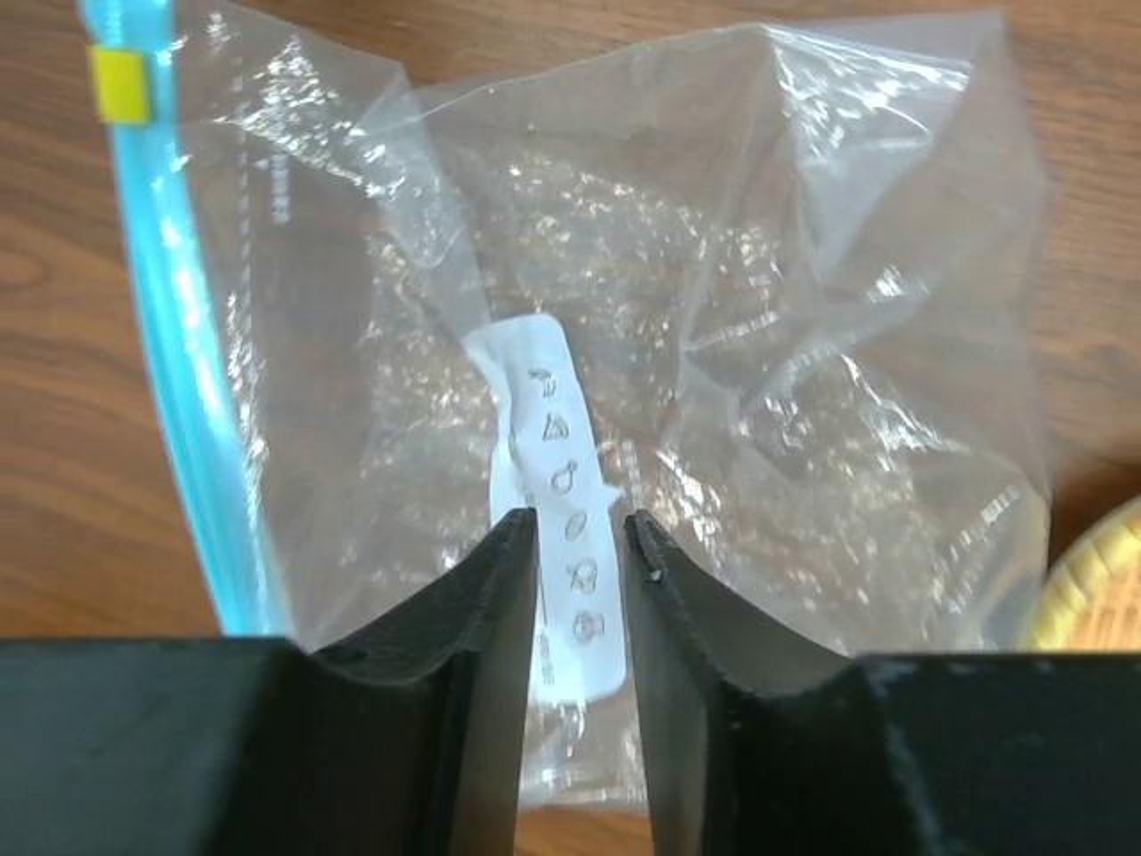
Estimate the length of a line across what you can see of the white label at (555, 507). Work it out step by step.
Physical size ~ 12.2 cm
Edge pixels: (526, 316), (585, 700)
Size in pixels = sqrt((585 - 526)**2 + (700 - 316)**2) = 389 px
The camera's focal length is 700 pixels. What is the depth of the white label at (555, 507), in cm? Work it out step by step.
Depth = focal length * physical size / size in pixels = 700 * 12.2 / 389 = 22.0 cm
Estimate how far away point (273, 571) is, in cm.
17.7
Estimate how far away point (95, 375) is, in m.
0.273
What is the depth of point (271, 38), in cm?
16.1
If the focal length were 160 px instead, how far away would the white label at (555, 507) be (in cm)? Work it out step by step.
Depth = focal length * physical size / size in pixels = 160 * 12.2 / 389 = 5.0 cm
